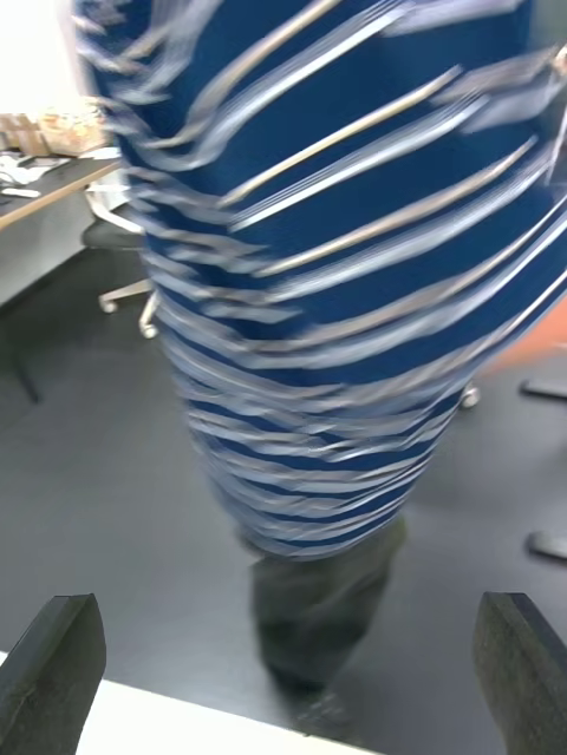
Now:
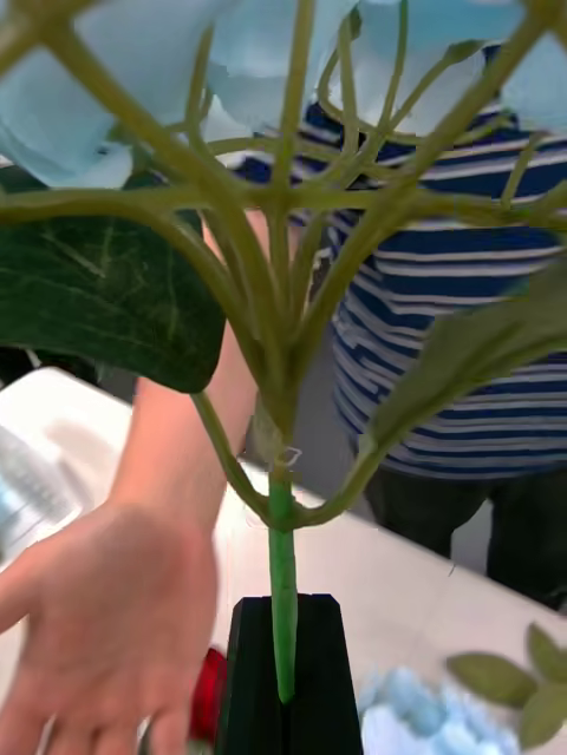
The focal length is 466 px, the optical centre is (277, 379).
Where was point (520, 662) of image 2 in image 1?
out of view
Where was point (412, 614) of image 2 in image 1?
out of view
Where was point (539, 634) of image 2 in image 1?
out of view
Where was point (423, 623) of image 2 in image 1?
out of view
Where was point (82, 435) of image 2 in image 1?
out of view
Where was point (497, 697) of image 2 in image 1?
out of view
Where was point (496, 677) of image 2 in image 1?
out of view
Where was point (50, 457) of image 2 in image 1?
out of view
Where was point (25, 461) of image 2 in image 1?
out of view
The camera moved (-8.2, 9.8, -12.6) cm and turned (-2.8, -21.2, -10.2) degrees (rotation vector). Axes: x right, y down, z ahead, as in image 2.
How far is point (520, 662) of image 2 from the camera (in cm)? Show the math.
In image 1: out of view, so can't triangulate
Depth by eye ≈ 43.0 cm
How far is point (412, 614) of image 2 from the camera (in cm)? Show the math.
In image 1: out of view, so can't triangulate
Depth by eye ≈ 48.0 cm
